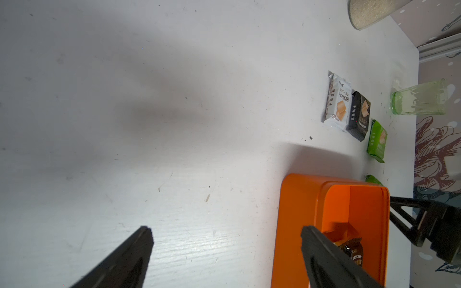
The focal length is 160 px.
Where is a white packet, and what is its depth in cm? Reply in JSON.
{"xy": [340, 91], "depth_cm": 27.4}
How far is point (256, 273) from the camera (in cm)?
20.7
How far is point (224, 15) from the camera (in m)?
0.186
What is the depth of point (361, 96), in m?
0.309
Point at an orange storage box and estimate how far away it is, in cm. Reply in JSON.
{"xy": [324, 202], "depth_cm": 17.1}
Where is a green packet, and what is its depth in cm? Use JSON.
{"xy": [378, 134], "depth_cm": 34.3}
